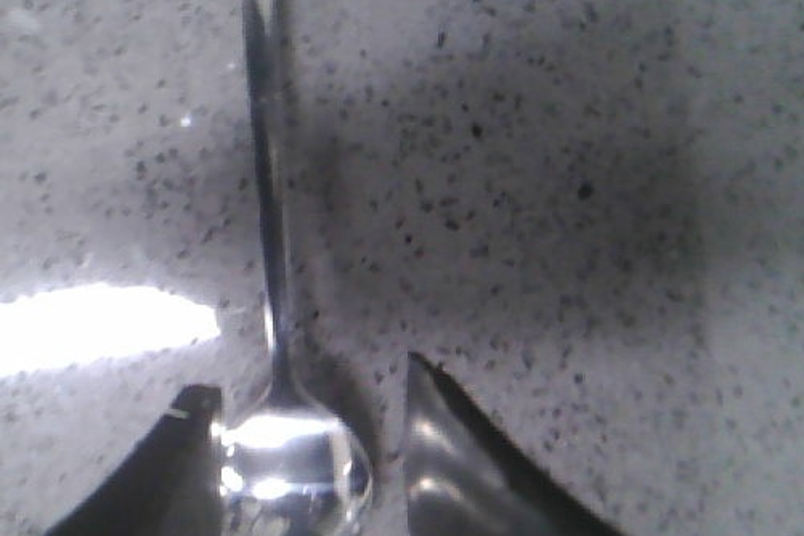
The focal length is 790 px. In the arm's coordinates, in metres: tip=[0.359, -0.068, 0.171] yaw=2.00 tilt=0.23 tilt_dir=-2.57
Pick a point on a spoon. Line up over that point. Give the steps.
Spoon: pixel (296, 482)
Where the gripper would land: (328, 330)
Offset right in the picture ≈ -0.007 m
Offset up in the picture ≈ -0.035 m
Picture right, in the arm's axes = (cos(yaw), sin(yaw)) = (cos(2.00), sin(2.00)) = (-0.416, 0.909)
Picture up, in the arm's axes = (-sin(yaw), cos(yaw)) = (-0.909, -0.416)
Move = offset right · picture right + offset up · picture up = -0.007 · (-0.416, 0.909) + (-0.035) · (-0.909, -0.416) = (0.035, 0.008) m
Goal = tip + move = (0.359, -0.068) + (0.035, 0.008) = (0.394, -0.060) m
Distance to move = √(0.035² + 0.008²) = 0.036 m
Lined up before the move (within 0.02 m)? 0.036 ≥ 0.02, so no
